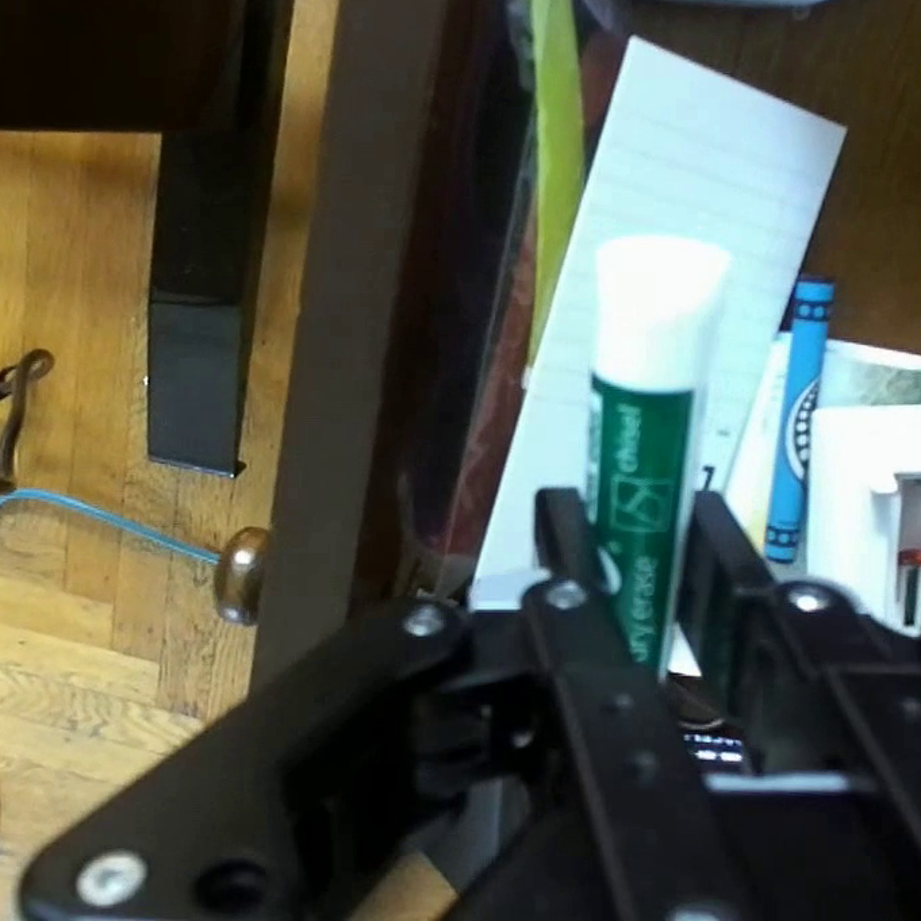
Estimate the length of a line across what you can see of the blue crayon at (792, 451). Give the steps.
Real size ≈ 7.2 cm
Edge pixels: (778, 561), (815, 280)
Size in the image = √((815 − 778)² + (561 − 280)²) = 283 px
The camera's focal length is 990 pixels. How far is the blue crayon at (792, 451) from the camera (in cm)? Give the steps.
Distance = focal length × real size / size in the image = 990 × 7.2 / 283 = 25.2 cm
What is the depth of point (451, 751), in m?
0.12
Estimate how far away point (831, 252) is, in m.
0.25
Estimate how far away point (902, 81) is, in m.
0.23
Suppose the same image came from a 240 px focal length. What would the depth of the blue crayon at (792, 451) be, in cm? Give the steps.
Distance = focal length × real size / size in the image = 240 × 7.2 / 283 = 6.1 cm
